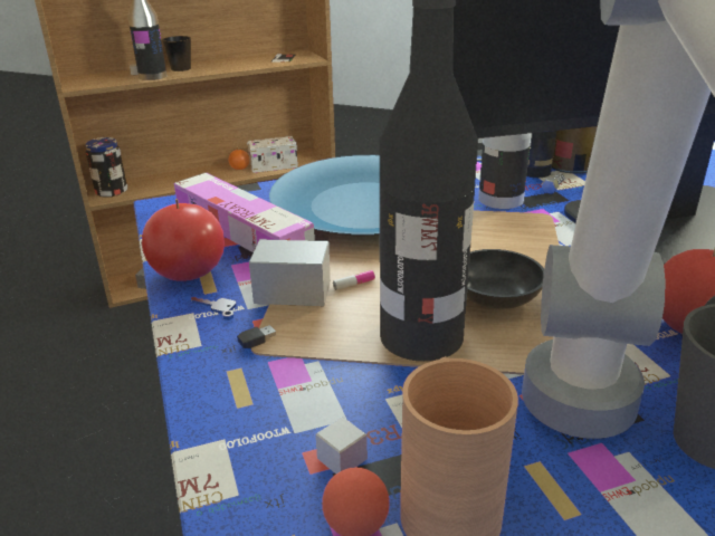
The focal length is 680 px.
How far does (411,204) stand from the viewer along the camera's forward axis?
20.14 inches

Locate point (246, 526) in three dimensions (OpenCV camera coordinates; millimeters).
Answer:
(-73, 169, 441)

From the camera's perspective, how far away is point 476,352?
59.3 centimetres

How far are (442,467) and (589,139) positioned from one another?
662 millimetres

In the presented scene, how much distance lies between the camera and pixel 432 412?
1.432 feet

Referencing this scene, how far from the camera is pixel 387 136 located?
1.668 ft

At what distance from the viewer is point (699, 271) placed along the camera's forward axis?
57.3 cm

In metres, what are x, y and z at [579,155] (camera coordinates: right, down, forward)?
(0.304, -0.154, 0.926)

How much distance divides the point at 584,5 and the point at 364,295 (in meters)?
0.344

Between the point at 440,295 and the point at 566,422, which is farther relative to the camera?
the point at 440,295

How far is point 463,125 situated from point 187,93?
151.3 cm

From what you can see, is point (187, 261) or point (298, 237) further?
point (298, 237)

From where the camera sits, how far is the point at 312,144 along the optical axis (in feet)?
6.815

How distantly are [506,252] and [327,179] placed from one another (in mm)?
312

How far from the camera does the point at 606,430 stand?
1.613 ft

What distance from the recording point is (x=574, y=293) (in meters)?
0.455
